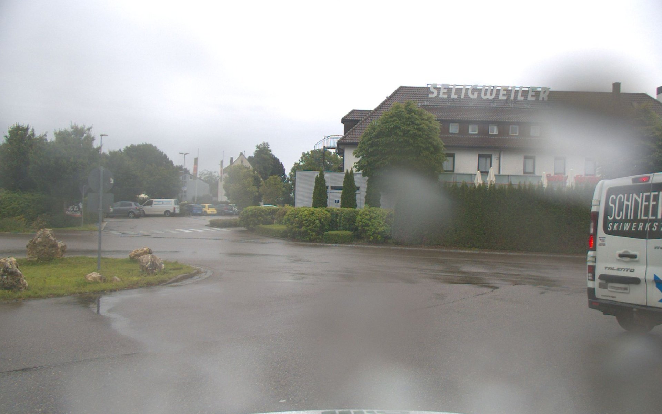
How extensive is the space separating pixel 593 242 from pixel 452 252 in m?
19.4

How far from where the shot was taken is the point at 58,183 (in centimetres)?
3540

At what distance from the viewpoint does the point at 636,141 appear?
25557 millimetres

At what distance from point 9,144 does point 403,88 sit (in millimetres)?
33031

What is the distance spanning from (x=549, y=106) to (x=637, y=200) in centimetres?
4804

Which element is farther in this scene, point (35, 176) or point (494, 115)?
point (494, 115)

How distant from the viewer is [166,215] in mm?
69195

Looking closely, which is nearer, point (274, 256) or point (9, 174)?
point (274, 256)

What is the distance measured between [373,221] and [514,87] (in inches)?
1168

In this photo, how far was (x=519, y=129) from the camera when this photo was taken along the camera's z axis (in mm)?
47900

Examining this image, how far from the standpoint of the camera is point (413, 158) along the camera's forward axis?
30413 mm

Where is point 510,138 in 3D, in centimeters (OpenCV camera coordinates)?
(1500, -530, 4786)

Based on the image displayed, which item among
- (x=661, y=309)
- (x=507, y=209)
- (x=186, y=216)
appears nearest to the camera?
(x=661, y=309)

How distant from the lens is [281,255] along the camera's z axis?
20149 millimetres

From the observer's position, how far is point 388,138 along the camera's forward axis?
1211 inches

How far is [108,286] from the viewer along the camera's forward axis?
10165mm

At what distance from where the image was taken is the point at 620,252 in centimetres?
669

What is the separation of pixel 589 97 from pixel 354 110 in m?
22.0

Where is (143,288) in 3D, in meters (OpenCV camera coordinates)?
(-3.59, 1.51, 10.35)

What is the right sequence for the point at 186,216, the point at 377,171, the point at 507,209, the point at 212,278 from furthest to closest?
the point at 186,216
the point at 377,171
the point at 507,209
the point at 212,278

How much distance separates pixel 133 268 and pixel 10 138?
31.4m

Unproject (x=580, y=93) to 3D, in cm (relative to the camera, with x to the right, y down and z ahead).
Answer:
(2305, -990, 5259)

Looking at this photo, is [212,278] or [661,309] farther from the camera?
[212,278]
